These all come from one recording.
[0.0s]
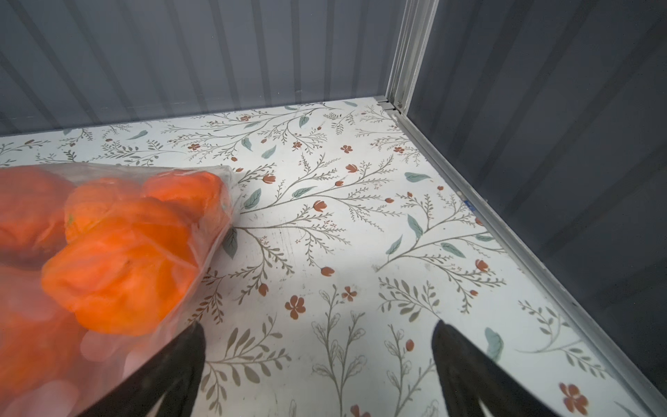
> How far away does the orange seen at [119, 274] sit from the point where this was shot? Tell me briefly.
It's about 12.8 cm away.
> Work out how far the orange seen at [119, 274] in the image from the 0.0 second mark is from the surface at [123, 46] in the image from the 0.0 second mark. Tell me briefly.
Best guess: 38.2 cm.
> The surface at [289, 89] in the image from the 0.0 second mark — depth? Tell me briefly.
44.4 cm.
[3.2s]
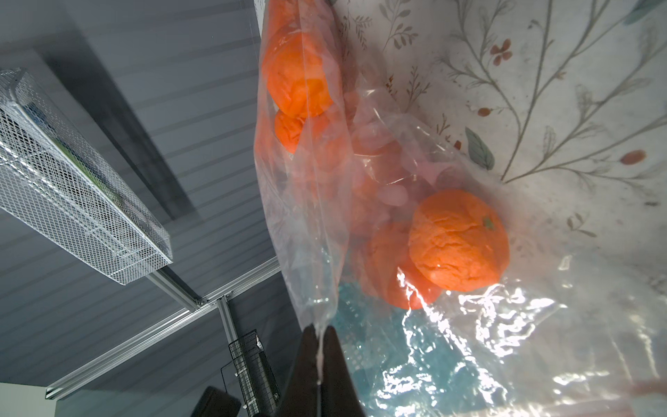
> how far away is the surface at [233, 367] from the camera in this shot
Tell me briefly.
78.4 cm or so.
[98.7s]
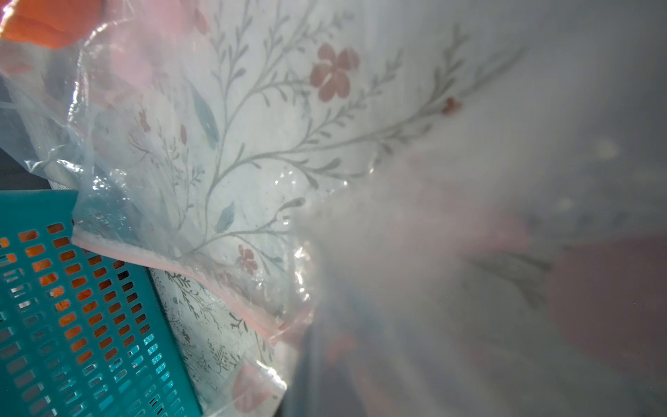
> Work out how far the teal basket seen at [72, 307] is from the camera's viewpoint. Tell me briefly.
It's roughly 18.9 cm from the lens.
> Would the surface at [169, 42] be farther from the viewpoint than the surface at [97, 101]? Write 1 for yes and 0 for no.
0
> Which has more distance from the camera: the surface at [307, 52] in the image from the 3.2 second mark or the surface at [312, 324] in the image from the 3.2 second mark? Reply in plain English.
The surface at [307, 52] in the image from the 3.2 second mark, I'd say.
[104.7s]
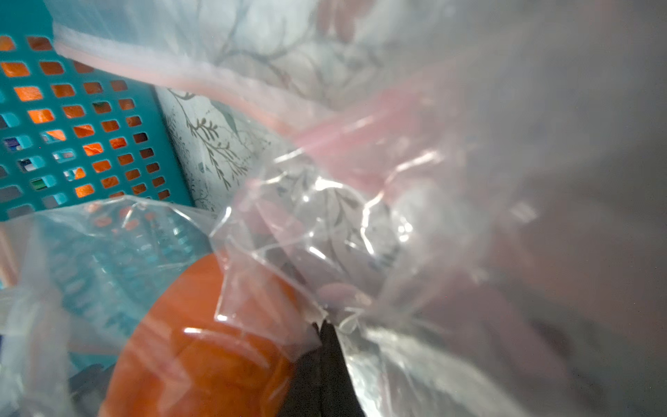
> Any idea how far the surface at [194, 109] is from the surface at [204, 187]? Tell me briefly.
Roughly 5.8 cm in a straight line.
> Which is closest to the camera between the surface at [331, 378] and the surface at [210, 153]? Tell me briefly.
It's the surface at [331, 378].
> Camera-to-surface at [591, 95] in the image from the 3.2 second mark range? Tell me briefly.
About 11.4 cm.
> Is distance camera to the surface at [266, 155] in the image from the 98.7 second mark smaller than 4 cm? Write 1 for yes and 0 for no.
0
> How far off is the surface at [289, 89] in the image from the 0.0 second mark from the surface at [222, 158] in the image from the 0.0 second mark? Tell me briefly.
Somewhere around 21.0 cm.
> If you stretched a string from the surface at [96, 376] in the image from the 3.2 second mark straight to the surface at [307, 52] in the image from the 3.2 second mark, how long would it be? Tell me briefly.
approx 115.0 cm
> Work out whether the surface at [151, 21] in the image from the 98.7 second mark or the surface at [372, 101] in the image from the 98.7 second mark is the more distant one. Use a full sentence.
The surface at [151, 21] in the image from the 98.7 second mark is further.
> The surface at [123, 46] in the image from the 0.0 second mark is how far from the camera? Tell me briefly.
I'd estimate 34.5 cm.
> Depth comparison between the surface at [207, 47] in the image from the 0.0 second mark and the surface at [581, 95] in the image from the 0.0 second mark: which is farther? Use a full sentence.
The more distant is the surface at [207, 47] in the image from the 0.0 second mark.
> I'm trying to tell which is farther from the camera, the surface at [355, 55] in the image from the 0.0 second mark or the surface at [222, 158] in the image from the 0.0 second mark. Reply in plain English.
The surface at [355, 55] in the image from the 0.0 second mark, by depth.
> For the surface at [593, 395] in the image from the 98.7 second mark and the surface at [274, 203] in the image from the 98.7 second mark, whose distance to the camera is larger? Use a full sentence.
I'd go with the surface at [274, 203] in the image from the 98.7 second mark.
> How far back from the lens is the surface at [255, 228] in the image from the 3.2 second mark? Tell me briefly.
Roughly 83.8 cm.
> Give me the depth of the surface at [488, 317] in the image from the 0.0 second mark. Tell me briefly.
Depth: 19.2 cm.
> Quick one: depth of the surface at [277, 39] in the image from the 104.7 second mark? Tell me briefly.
6.6 cm or so.
